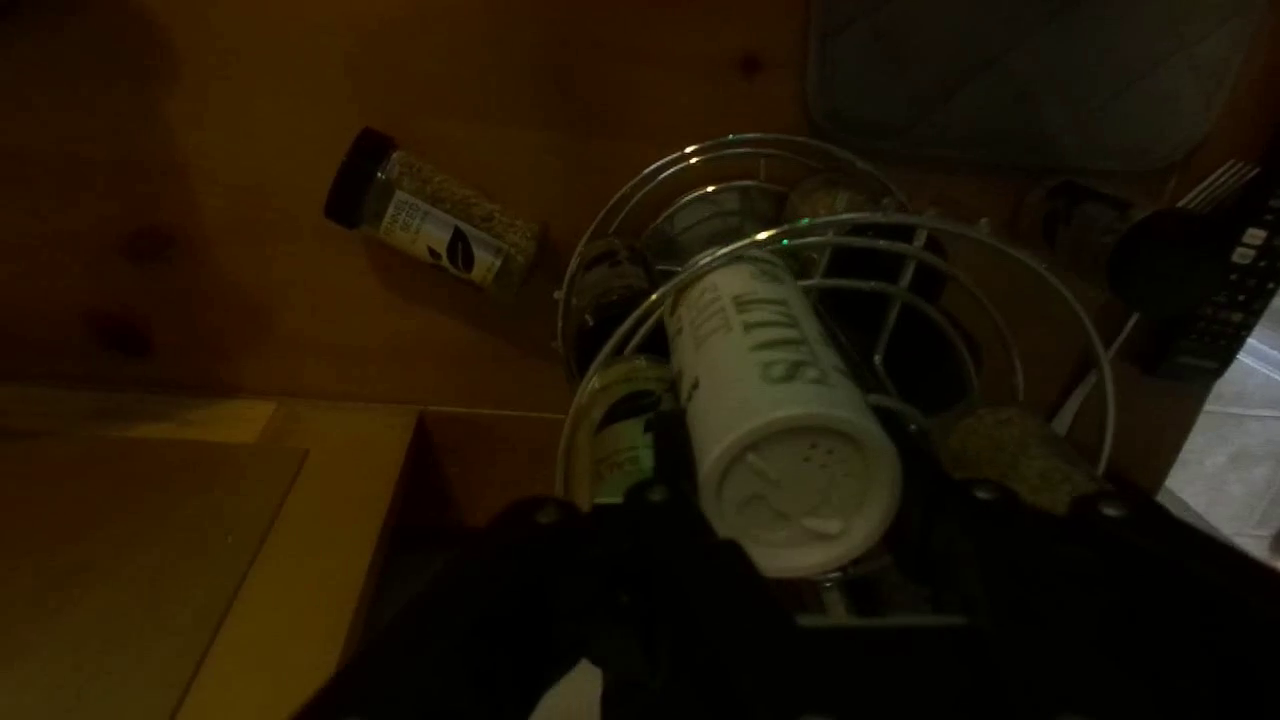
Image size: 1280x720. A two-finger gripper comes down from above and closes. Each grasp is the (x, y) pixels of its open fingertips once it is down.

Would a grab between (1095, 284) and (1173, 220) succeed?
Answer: No

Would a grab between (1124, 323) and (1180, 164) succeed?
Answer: Yes

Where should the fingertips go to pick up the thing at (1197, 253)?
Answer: [[1085, 310], [1181, 177]]

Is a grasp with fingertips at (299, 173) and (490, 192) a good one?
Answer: No

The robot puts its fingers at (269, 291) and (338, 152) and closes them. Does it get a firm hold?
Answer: No

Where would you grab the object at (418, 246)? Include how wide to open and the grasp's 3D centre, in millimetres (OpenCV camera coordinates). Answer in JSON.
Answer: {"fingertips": [[368, 251], [456, 134]], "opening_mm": 72, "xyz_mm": [-108, -78, 339]}

